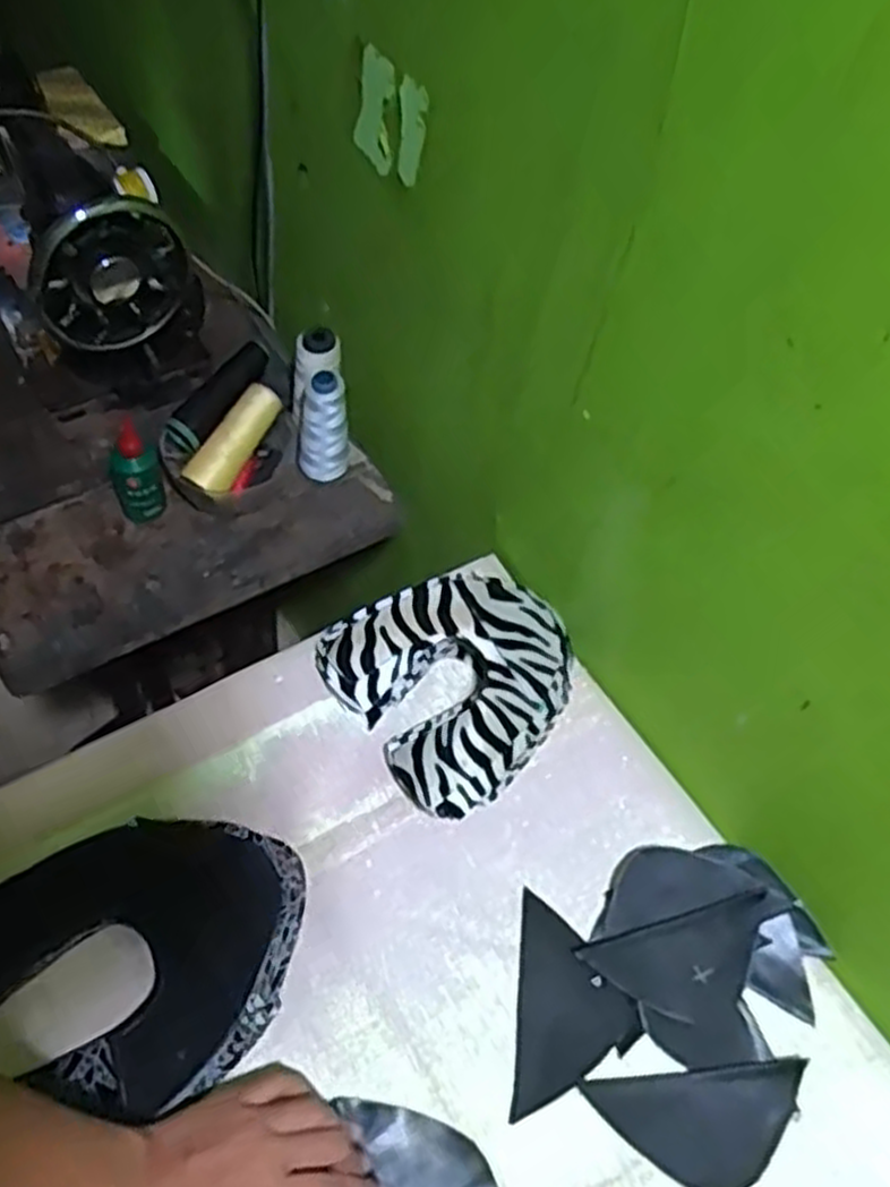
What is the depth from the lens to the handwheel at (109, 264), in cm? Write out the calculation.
Edge pixels: (28, 276), (191, 276)
Real size across the line of sight ≈ 13.9 cm
Size in the image = 191 - 28 = 163 px
Focal length ≈ 880 px
Depth = focal length × real size / size in the image = 880 × 13.9 / 163 = 75.0 cm
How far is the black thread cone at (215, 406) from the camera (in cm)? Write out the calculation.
Edge pixels: (260, 345), (164, 453)
Real size across the line of sight ≈ 13.2 cm
Size in the image = √((260 - 164)² + (453 - 345)²) = 144 px
Depth = focal length × real size / size in the image = 880 × 13.2 / 144 = 80.7 cm
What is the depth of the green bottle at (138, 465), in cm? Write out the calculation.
Edge pixels: (122, 422), (151, 521)
Real size across the line of sight ≈ 9.2 cm
Size in the image = √((151 - 122)² + (521 - 422)²) = 103 px
Depth = focal length × real size / size in the image = 880 × 9.2 / 103 = 78.6 cm
